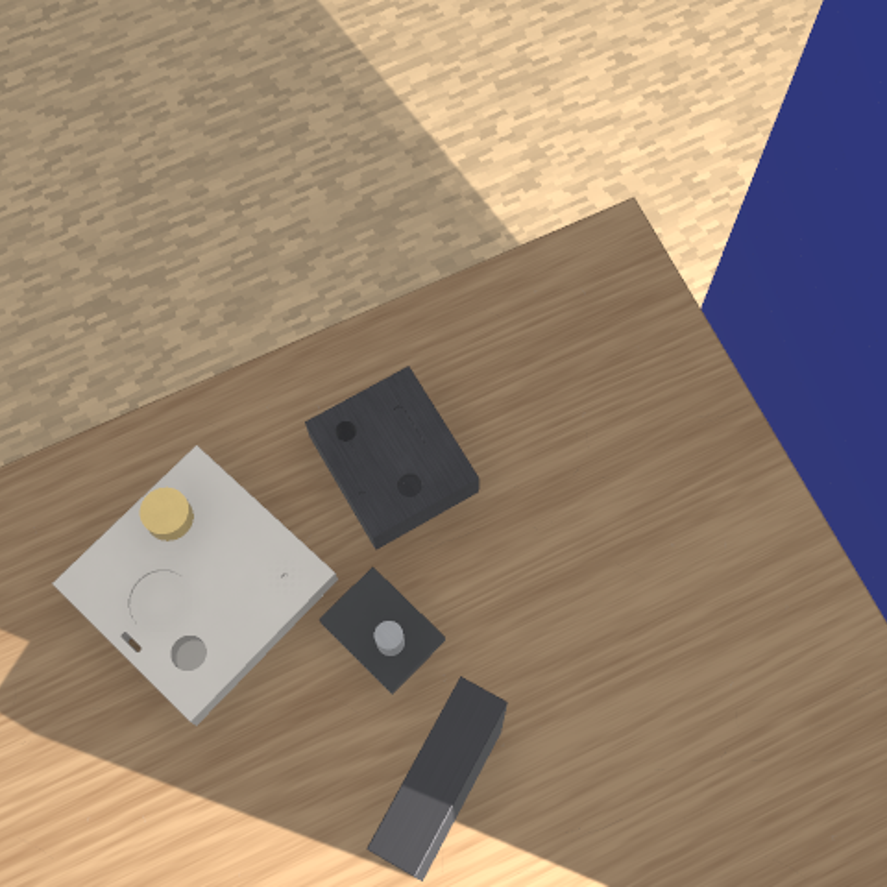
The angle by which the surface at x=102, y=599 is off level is 0 degrees.
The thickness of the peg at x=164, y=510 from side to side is 4 cm.
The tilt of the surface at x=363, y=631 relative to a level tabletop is 0 degrees.
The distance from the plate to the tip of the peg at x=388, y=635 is 3 cm.
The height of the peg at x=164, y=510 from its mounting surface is 2 cm.
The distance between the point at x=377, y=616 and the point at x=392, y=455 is 13 cm.
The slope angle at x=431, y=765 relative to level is 0 degrees.
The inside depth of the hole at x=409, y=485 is 1 cm.
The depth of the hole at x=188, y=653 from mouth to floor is 2 cm.
